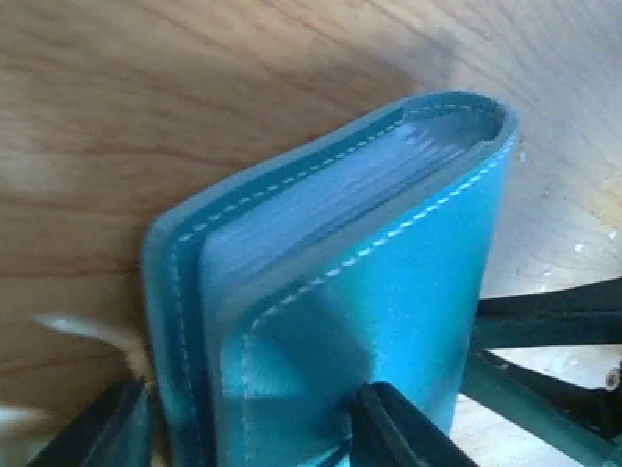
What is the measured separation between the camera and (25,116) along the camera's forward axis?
64mm

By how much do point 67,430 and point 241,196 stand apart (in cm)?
3.8

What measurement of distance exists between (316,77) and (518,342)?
0.092m

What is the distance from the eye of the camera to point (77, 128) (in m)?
0.069

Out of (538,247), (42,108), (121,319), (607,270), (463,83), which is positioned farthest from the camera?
(607,270)

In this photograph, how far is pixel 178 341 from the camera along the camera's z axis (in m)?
0.084

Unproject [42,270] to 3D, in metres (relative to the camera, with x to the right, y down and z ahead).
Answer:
(-0.034, 0.005, 0.074)

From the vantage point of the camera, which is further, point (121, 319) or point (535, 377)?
point (535, 377)

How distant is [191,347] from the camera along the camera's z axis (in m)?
0.084

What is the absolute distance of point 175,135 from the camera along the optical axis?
8.1cm

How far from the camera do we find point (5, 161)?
2.53 inches

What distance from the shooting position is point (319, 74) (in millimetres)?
97

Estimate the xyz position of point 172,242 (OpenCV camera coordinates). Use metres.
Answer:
(-0.018, 0.001, 0.079)

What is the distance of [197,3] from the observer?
0.244ft

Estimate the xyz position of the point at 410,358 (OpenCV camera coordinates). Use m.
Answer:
(0.016, 0.021, 0.106)

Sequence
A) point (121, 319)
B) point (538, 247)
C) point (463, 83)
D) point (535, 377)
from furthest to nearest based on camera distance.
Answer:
1. point (538, 247)
2. point (535, 377)
3. point (463, 83)
4. point (121, 319)

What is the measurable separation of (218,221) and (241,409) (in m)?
0.025

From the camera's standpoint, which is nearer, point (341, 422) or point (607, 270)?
point (341, 422)

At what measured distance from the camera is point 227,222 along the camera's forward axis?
3.33 inches

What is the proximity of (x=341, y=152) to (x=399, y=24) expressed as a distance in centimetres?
2.6

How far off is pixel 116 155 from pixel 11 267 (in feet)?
0.061

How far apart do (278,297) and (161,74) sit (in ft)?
0.103

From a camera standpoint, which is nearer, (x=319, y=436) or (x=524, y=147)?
(x=319, y=436)
